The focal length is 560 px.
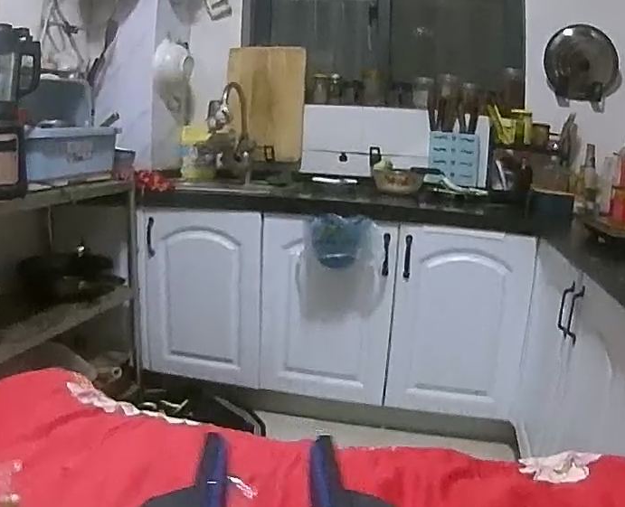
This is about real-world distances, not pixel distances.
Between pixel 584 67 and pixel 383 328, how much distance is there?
4.134ft

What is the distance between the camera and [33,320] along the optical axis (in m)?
1.381

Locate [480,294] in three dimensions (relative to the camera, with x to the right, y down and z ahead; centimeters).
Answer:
(49.2, 11.1, 157.1)

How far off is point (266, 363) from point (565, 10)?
1.740 m

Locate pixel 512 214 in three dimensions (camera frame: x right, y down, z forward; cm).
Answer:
(59.9, -12.6, 159.4)

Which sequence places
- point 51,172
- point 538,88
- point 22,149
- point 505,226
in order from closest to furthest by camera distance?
1. point 22,149
2. point 51,172
3. point 505,226
4. point 538,88

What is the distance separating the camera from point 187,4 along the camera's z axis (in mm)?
2093

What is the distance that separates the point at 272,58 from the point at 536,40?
1038 mm

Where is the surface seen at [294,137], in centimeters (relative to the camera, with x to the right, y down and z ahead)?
(-6.7, -45.6, 215.6)

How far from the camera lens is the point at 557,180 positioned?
1835 millimetres

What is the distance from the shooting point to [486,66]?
2.054 meters

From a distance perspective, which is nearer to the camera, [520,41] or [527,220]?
[527,220]

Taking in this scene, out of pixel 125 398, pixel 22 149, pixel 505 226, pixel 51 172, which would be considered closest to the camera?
pixel 22 149

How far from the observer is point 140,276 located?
5.869 ft

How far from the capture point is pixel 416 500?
18.61 inches

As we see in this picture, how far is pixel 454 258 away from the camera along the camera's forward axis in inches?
61.94

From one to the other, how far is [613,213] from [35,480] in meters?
1.696

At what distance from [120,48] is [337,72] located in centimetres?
87.0

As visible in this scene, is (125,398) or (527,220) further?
(125,398)

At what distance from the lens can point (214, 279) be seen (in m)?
1.745

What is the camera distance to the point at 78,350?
1.615m

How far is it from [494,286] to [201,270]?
2.963ft
